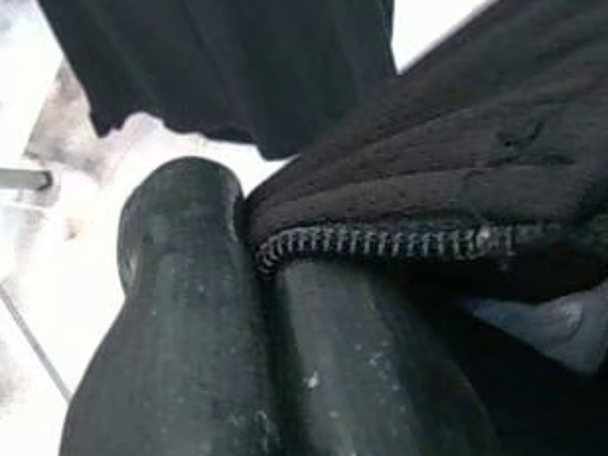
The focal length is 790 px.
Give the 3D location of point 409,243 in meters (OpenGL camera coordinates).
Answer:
(0.009, -0.001, -0.071)

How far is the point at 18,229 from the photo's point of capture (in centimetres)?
101.8

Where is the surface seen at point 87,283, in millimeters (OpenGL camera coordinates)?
(-264, -68, -946)

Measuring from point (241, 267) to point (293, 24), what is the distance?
1.785 ft

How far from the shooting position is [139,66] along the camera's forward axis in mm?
742

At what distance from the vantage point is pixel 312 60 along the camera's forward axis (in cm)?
62.2

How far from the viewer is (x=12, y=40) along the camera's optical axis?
1255 mm

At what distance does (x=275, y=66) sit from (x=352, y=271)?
587 mm

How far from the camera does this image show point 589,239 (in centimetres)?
6.4

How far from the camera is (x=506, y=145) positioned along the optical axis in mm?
73

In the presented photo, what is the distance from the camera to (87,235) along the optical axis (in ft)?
3.22

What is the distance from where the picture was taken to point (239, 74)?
64.4 cm

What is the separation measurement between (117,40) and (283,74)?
0.18 meters

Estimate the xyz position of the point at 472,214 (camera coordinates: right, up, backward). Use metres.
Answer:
(0.014, 0.001, -0.069)

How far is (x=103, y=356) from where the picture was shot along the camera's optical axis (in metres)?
0.07
